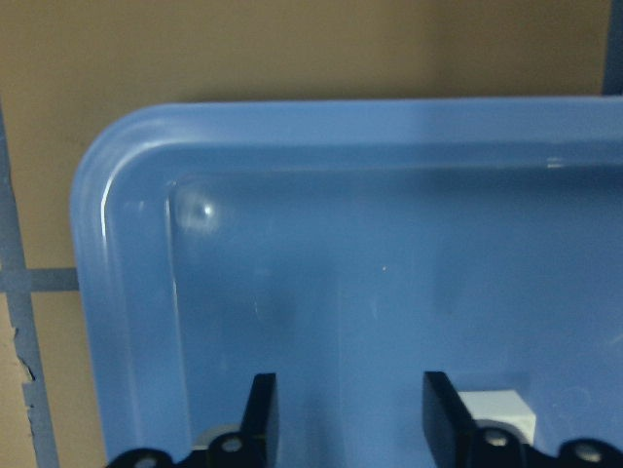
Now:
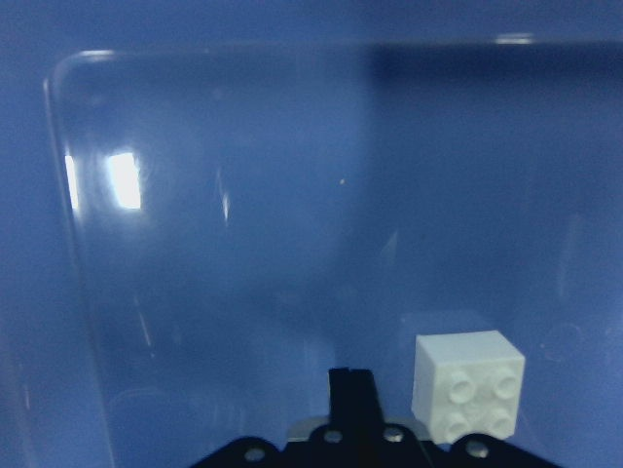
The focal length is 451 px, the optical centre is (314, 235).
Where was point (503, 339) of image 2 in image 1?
[518, 398]
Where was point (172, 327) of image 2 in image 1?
[248, 375]
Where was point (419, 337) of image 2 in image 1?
hidden
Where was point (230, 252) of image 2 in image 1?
[295, 318]
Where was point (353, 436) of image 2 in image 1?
on the gripper
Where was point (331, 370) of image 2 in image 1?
on the gripper
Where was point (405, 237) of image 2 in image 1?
[436, 311]
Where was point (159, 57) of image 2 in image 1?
[251, 175]
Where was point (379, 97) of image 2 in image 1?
[416, 204]
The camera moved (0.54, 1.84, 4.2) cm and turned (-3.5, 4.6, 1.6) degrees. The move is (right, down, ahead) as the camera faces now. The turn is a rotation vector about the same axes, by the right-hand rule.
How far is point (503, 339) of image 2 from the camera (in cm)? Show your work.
Same point in image 1: (518, 398)
Lens distortion: small
With the camera's turn undone = (518, 398) rotated by (3.5, -4.6, -1.6) degrees = (476, 358)
Shift in x = 476 − 503 = -27 px
Pixels from centre = 476 − 314 = 162 px
Depth = (focal length × move right − pixels from centre × move ahead) / shift = (451 × 0.54 − 162 × 4.2) / (-27) = (243.54 − 680.4) / (-27) = -436.86 / (-27) = 16.2 cm
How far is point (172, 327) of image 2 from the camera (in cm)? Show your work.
Same point in image 1: (248, 375)
Lens distortion: small
With the camera's turn undone = (248, 375) rotated by (3.5, -4.6, -1.6) degrees = (216, 349)
Shift in x = 216 − 172 = 44 px
Pixels from centre = 216 − 314 = -98 px
Depth = (focal length × move right − pixels from centre × move ahead) / shift = (451 × 0.54 − (-98) × 4.2) / 44 = (243.54 − (-411.6)) / 44 = 655.14 / 44 = 14.9 cm
